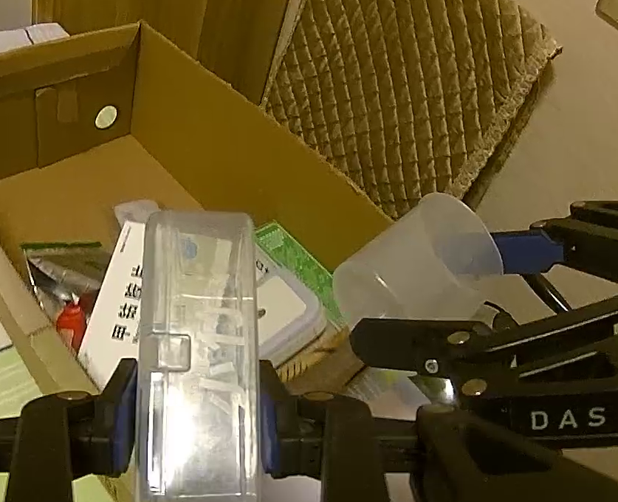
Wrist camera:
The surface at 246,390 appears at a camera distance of 11.9cm.
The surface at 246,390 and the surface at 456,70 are 75.9cm apart.
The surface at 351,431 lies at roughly 9.1cm from the camera.
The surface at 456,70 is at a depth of 77.5cm.
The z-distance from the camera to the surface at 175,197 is 47.5cm.
